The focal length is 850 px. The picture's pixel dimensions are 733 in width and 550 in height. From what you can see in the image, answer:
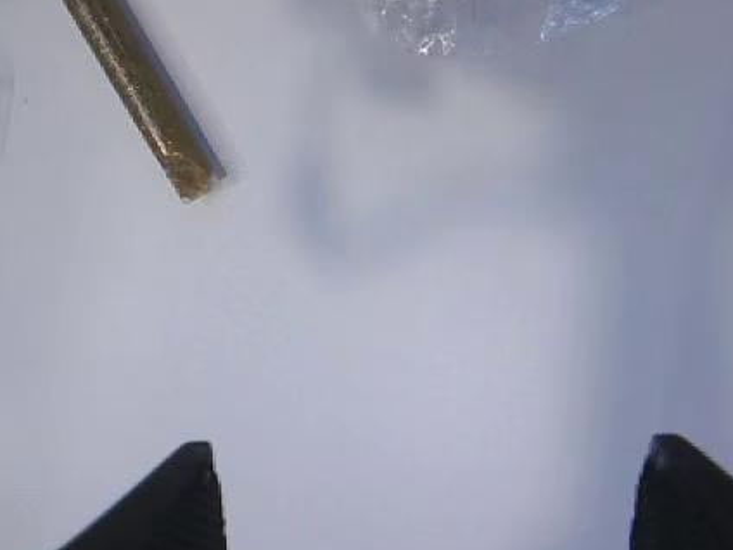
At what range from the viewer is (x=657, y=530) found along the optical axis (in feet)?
0.343

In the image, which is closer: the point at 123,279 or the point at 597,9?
the point at 597,9

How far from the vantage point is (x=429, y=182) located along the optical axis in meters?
0.284

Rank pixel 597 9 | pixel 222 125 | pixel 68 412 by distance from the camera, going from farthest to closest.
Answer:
pixel 68 412 → pixel 222 125 → pixel 597 9

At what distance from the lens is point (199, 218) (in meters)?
0.300

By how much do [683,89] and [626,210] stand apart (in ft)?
0.137

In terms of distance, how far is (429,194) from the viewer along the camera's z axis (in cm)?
28.5

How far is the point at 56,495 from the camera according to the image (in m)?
0.332

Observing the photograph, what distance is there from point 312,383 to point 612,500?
0.116 metres

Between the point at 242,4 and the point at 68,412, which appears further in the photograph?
the point at 68,412

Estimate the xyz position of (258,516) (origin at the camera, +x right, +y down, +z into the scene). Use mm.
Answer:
(-40, 90, 321)

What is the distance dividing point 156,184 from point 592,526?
19.6cm

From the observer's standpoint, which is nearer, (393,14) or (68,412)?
(393,14)

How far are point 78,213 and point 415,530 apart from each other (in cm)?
16.5

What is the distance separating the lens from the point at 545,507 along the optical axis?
302mm

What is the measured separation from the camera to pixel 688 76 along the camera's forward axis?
0.865ft

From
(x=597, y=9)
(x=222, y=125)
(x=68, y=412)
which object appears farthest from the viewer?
(x=68, y=412)

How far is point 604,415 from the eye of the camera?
0.291m

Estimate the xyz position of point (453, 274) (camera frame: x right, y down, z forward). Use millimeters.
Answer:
(30, 0, 290)

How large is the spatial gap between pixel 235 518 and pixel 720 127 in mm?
220

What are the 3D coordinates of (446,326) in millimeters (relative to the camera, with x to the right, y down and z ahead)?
(28, 18, 294)

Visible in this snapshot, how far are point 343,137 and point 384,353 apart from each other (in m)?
0.076

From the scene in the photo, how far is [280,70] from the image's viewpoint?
0.935 feet
